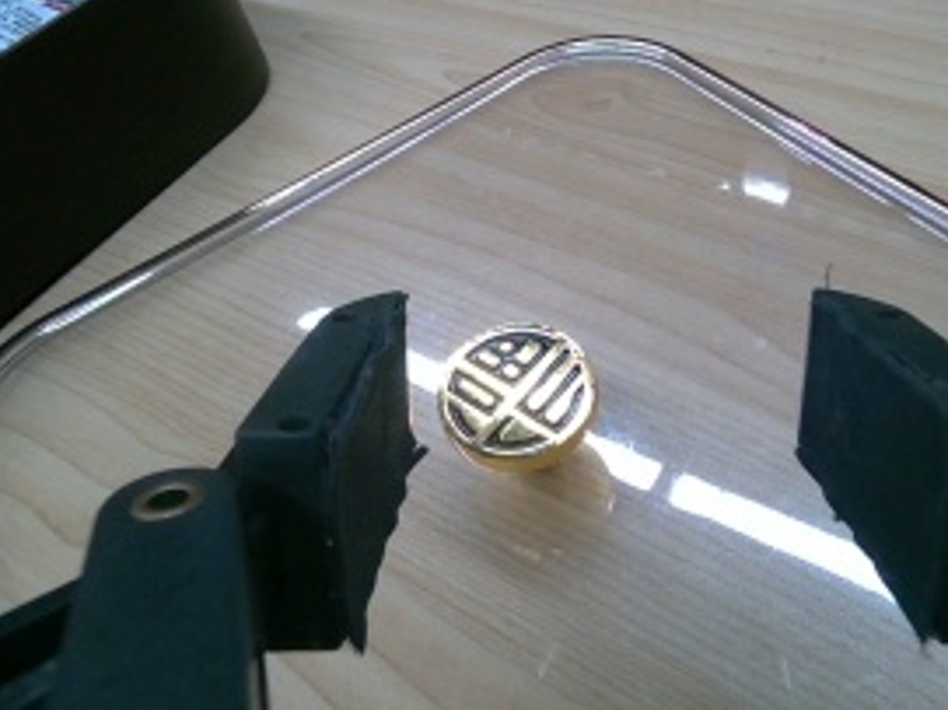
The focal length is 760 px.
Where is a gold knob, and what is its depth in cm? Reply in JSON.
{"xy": [519, 393], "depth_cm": 15.5}
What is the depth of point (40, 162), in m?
0.219
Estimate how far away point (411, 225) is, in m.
0.233
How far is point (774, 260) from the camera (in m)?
0.205
